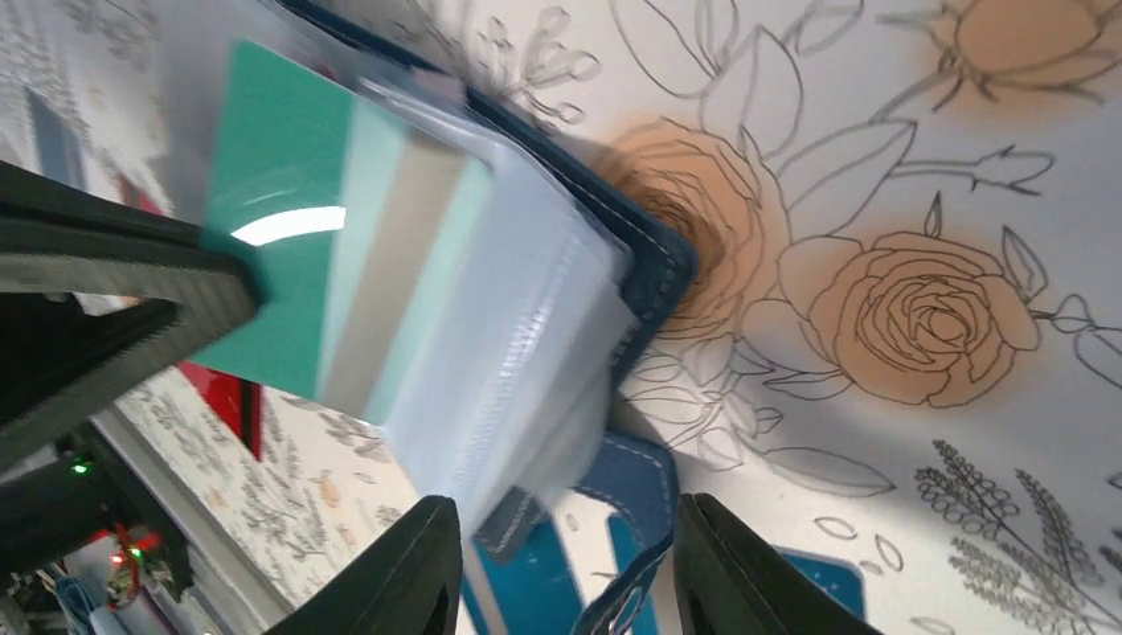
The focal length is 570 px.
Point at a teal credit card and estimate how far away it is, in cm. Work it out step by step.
Position in the image: (348, 201)
Edge pixels: (210, 197), (447, 293)
Size in pixels = sqrt((447 - 210)^2 + (293 - 197)^2) = 256 px
True size: about 5.5 cm
Distance = focal length * true size / size in pixels = 570 * 5.5 / 256 = 12.2 cm
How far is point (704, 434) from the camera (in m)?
0.110
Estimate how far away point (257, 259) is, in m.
0.130
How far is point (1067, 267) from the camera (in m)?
0.070
